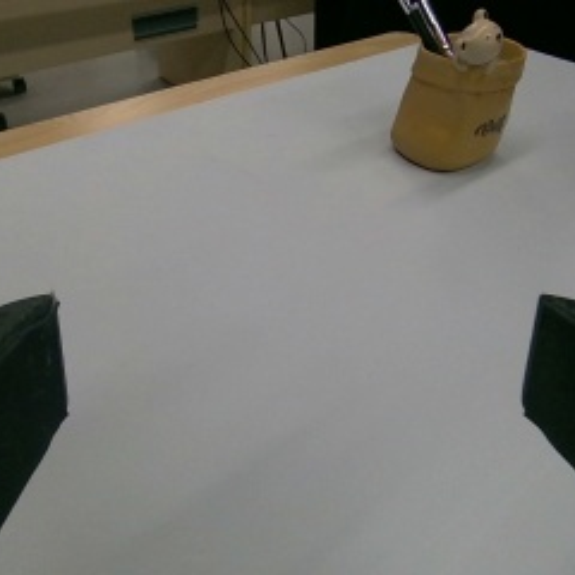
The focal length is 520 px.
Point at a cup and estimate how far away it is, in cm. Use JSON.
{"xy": [456, 99], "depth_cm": 35.1}
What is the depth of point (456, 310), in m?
0.28
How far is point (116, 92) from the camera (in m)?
2.02
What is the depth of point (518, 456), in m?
0.21
